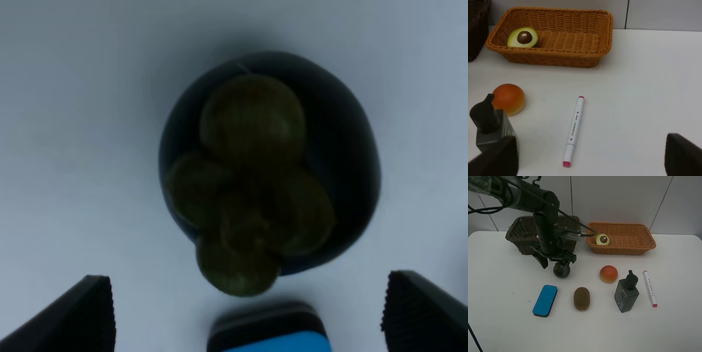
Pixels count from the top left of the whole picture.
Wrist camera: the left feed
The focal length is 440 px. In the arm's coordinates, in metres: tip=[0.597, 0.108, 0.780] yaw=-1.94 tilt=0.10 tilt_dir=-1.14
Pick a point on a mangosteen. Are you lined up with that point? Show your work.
Mangosteen: at (294, 209)
Spot straight below the gripper: (240, 230)
Error right in the image ≈ 0.009 m
Error up in the image ≈ 0.030 m
Image right, in the arm's axes = (cos(yaw), sin(yaw)) = (cos(-1.94), sin(-1.94)) = (-0.361, -0.933)
Image up, in the arm's axes = (-sin(yaw), cos(yaw)) = (0.933, -0.361)
Move = error right × image right + error up × image up = 0.009 × (-0.361, -0.933) + 0.030 × (0.933, -0.361) = (0.025, -0.019) m
Goal = tip + move = (0.597, 0.108) + (0.025, -0.019) = (0.622, 0.089) m
Distance to move = √(0.025² + (-0.019)²) = 0.031 m
Lined up (within 0.02 m)? 0.031 ≥ 0.02, so no
